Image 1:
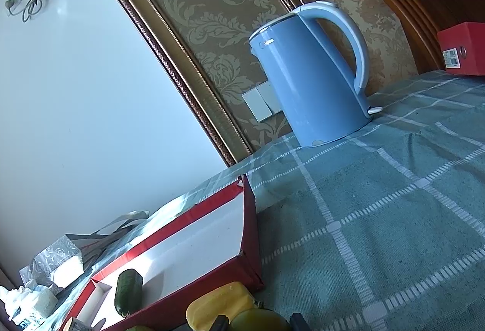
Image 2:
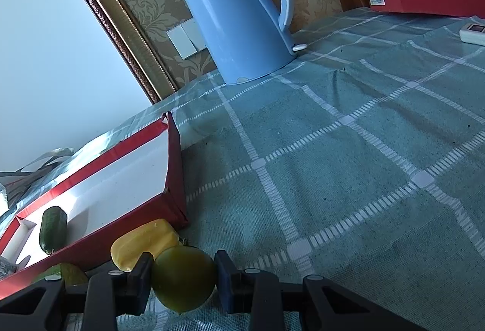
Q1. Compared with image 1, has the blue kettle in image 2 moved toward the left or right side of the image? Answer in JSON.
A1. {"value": "left"}

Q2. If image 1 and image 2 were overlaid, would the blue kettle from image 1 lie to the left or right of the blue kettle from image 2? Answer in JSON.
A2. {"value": "right"}

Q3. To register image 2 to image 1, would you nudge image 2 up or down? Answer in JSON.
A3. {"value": "down"}

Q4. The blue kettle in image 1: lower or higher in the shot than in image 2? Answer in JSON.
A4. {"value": "lower"}

